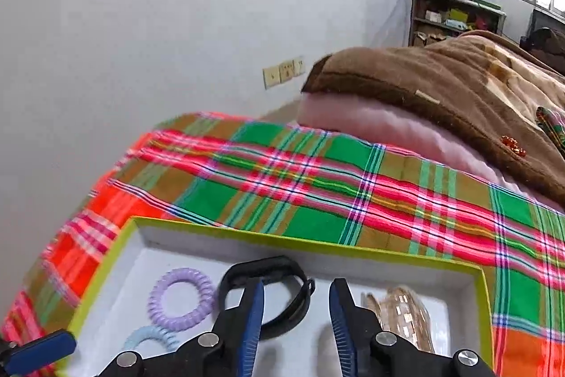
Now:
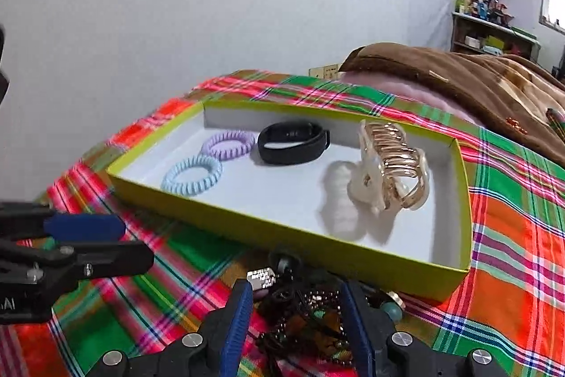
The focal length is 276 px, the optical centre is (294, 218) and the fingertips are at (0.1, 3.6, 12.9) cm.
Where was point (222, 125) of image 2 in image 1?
[169, 247]
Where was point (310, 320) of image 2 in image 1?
out of view
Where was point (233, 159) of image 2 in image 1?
[191, 327]
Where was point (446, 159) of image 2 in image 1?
[464, 284]
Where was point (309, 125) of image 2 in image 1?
[283, 264]
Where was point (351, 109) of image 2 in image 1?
[332, 190]
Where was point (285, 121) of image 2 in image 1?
[252, 257]
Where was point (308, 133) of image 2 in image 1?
[284, 278]
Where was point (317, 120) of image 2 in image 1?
[292, 253]
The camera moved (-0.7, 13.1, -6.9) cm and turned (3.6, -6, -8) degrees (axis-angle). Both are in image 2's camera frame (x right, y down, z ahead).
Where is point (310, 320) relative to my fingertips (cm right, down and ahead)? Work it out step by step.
Match in image 1: out of view, so can't triangulate
Estimated depth ~ 11.6 cm
Right of the camera ~ 0.7 cm
Down from the camera ~ 4.5 cm
From the fingertips = (right, down, depth) - fingertips = (0.7, 4.5, 11.6) - (0.1, 3.6, 12.9) = (0.6, 0.9, -1.3) cm
Would closing now pinch that exact spot? yes
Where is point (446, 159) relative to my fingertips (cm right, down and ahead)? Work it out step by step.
Match in image 1: (464, 284)
Lens distortion: too large to triangulate
Estimated depth ~ 21.5 cm
Right of the camera ~ 13.7 cm
Down from the camera ~ -5.2 cm
From the fingertips = (right, down, depth) - fingertips = (13.7, -5.2, 21.5) - (0.1, 3.6, 12.9) = (13.6, -8.8, 8.6) cm
Would closing now pinch that exact spot? no
